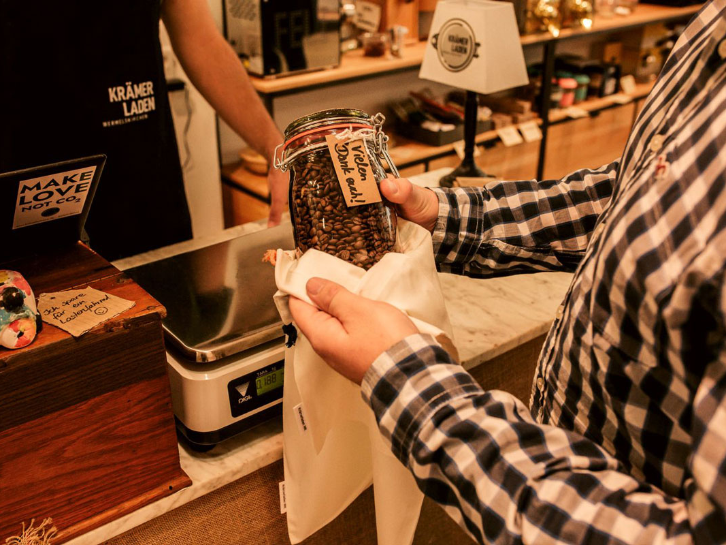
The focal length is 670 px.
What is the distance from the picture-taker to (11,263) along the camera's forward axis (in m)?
0.83

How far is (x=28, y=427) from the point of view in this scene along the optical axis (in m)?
0.68

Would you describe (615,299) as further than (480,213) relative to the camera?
No

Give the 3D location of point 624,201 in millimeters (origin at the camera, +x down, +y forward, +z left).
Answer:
(-62, 595, -229)

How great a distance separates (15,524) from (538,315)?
34.6 inches

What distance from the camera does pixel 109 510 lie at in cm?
79

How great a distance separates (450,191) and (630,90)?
3.35 meters

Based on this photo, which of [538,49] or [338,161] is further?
[538,49]

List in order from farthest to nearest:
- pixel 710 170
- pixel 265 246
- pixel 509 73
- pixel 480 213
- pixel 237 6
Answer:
pixel 237 6 > pixel 509 73 > pixel 265 246 > pixel 480 213 > pixel 710 170

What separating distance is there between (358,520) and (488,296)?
473 mm

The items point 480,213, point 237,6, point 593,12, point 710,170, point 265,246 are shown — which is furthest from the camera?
point 593,12

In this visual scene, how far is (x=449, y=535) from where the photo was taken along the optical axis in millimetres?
1282

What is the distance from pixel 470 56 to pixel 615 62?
2548 millimetres

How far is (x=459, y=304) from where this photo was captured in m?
1.25

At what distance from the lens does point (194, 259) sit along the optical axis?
1123 mm

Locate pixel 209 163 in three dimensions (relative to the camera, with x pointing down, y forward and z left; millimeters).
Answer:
(-462, 2849, 651)

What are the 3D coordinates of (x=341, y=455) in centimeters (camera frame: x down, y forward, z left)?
(24, 88, 3)

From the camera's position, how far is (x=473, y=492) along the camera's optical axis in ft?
1.89

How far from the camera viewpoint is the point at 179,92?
2644 mm

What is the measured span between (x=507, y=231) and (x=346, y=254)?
332 mm

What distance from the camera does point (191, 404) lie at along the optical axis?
33.8 inches

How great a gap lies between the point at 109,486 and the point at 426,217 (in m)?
0.53

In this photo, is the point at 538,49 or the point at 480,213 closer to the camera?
the point at 480,213
